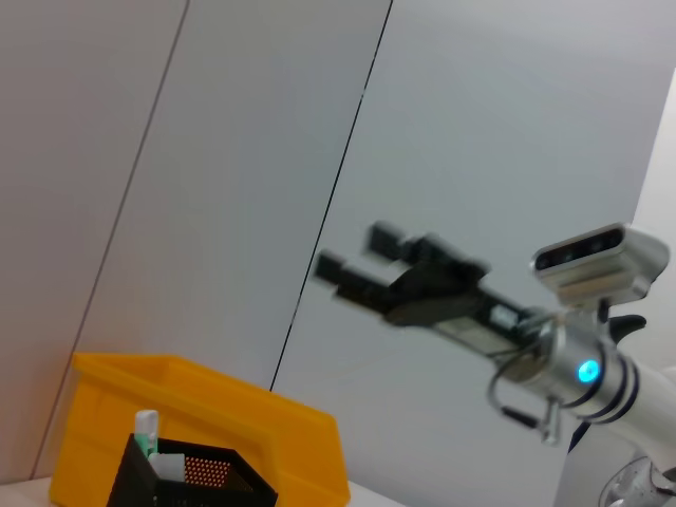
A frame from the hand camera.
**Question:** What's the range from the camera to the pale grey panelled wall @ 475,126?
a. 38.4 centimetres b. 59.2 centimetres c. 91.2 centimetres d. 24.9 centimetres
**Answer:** c

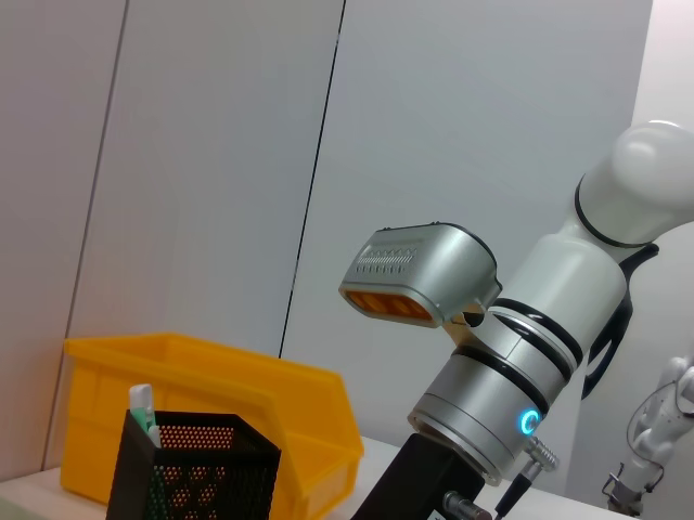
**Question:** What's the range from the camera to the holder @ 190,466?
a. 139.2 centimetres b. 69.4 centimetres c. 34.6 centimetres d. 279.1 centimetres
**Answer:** c

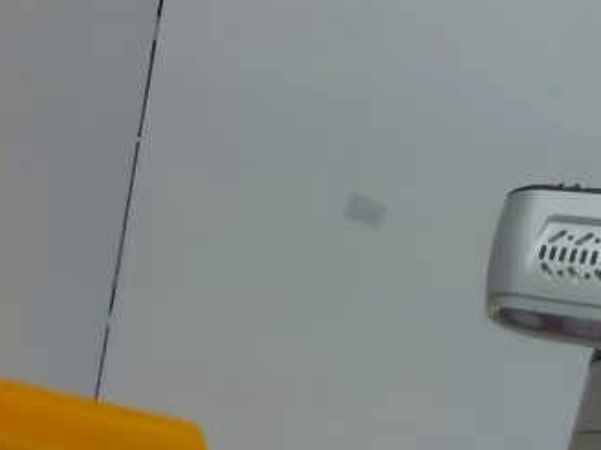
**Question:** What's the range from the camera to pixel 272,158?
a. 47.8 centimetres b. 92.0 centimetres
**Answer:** b

